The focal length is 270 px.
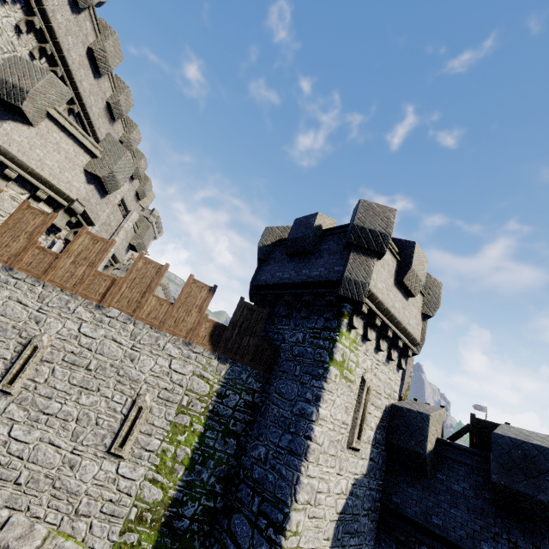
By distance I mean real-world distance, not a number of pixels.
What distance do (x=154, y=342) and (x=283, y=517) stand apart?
19.9 feet

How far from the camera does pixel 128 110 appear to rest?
17859 millimetres

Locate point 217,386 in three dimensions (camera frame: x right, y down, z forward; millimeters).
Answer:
(-1895, 3718, 9117)

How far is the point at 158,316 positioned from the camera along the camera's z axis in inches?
366

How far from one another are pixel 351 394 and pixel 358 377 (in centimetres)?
63

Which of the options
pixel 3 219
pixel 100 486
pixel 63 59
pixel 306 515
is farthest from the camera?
pixel 63 59

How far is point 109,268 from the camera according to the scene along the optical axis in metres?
17.6

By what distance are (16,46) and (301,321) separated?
1573 cm

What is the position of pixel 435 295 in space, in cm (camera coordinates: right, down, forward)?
(720, 94, 1229)

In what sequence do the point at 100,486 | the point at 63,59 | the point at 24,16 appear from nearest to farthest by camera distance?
the point at 100,486 < the point at 24,16 < the point at 63,59

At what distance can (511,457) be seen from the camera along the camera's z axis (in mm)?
7551

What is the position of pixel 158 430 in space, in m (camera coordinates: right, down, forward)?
(-3.51, 4.71, 8.30)

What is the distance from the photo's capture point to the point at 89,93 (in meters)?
15.0

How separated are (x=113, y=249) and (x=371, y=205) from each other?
47.5 feet

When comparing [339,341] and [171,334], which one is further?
[171,334]

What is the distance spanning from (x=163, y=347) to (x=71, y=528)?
488 cm

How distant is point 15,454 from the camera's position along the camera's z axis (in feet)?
24.0

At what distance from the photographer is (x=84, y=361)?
27.4 ft

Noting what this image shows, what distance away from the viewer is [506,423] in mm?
9203

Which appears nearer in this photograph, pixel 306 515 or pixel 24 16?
pixel 306 515

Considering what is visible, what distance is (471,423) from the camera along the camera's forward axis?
977 cm

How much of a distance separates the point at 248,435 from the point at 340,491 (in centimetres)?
316

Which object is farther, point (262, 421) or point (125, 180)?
point (125, 180)
